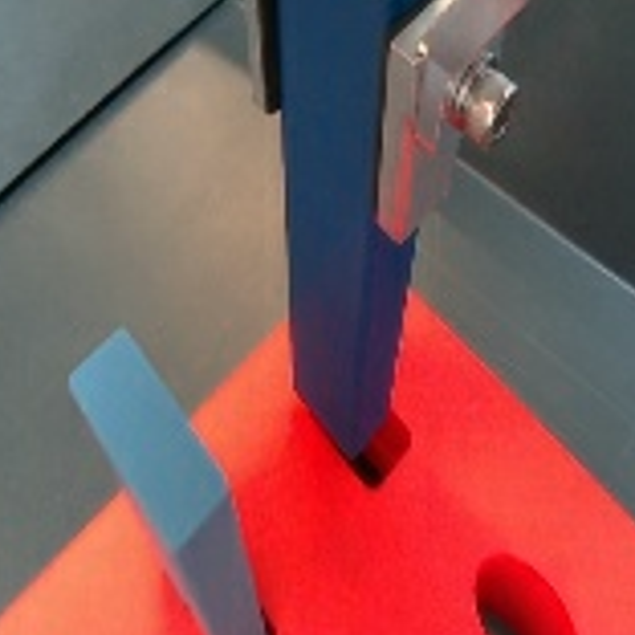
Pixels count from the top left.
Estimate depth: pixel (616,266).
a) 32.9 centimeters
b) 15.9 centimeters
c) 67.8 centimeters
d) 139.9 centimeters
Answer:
a)
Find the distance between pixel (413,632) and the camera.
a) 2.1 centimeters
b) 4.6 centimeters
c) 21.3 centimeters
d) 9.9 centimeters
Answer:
c)
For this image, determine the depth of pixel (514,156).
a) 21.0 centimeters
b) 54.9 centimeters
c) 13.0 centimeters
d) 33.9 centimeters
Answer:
d)
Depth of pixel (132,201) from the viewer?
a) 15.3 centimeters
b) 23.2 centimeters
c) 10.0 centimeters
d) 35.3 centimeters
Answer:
d)
